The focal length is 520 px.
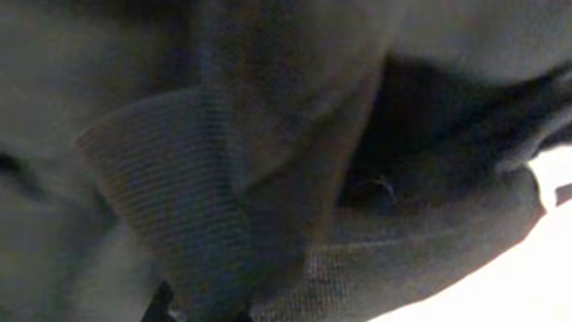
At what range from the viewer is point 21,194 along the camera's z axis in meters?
0.228

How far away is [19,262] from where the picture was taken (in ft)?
0.766

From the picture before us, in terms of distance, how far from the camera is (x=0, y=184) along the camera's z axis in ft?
0.743

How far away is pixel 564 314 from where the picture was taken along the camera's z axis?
1.070ft

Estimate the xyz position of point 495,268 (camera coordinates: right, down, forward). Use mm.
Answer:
(114, 59, 314)

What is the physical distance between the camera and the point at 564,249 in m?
0.321

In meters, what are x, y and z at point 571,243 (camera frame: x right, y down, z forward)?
(0.157, 0.045, 0.321)

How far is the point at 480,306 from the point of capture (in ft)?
1.034

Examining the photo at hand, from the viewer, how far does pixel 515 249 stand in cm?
31.5

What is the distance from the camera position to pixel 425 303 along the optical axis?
30.7 cm

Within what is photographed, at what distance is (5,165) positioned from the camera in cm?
22.5
